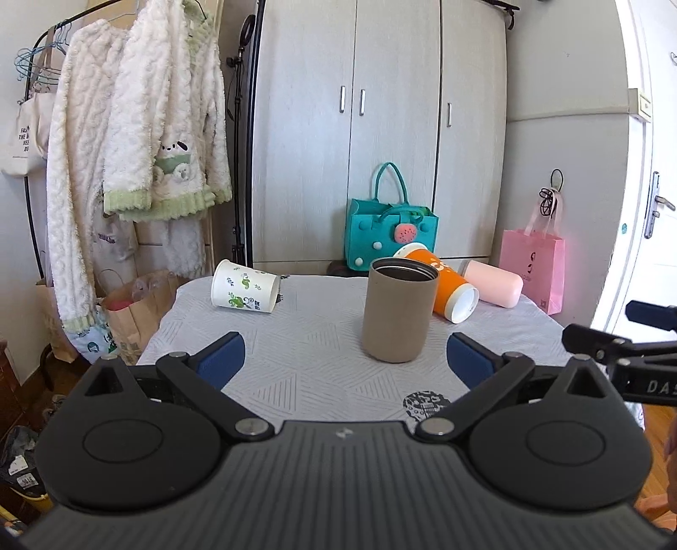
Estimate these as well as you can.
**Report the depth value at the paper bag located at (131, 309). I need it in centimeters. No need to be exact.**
Its depth is about 85 centimeters.

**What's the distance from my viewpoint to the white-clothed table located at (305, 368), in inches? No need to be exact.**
Depth: 13 inches.

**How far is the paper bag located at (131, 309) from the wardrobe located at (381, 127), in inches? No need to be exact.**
Somewhere around 42 inches.

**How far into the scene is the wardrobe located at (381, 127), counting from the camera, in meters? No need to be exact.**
Maybe 1.07 meters.

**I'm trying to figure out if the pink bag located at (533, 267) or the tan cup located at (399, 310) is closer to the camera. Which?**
It looks like the tan cup is nearer.

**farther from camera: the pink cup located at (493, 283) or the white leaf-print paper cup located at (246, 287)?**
The pink cup is further away.

